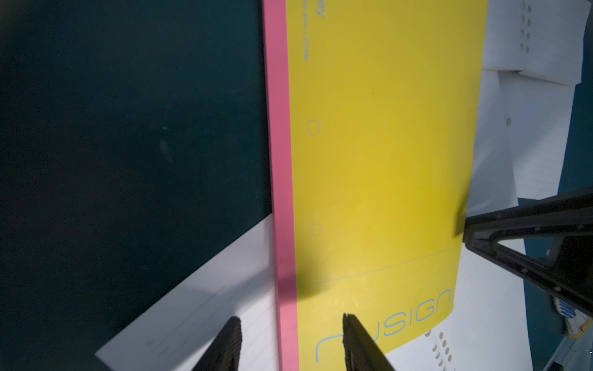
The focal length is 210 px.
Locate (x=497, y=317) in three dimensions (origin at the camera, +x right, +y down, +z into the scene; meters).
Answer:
(0.216, 0.120, 0.218)

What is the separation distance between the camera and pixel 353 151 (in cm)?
10.8

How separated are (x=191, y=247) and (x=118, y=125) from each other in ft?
0.169

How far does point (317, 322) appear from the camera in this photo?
0.379 feet

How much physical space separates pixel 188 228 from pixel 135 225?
0.019 metres

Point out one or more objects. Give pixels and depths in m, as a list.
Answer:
- cover [379, 161]: 0.115 m

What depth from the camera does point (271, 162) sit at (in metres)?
0.095

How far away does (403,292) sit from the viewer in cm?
13.9

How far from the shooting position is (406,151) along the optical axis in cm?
12.2

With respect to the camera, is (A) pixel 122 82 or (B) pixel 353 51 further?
(B) pixel 353 51

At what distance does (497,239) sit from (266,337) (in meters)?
0.159

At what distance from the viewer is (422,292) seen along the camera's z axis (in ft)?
0.486

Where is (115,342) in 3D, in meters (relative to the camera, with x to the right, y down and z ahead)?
(-0.071, 0.055, 0.082)

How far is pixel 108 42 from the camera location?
2.85 inches

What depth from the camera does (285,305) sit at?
0.106 meters

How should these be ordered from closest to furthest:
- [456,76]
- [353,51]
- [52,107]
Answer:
[52,107]
[353,51]
[456,76]

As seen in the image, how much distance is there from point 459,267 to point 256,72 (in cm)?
20.5

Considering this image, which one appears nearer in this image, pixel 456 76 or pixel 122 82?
pixel 122 82
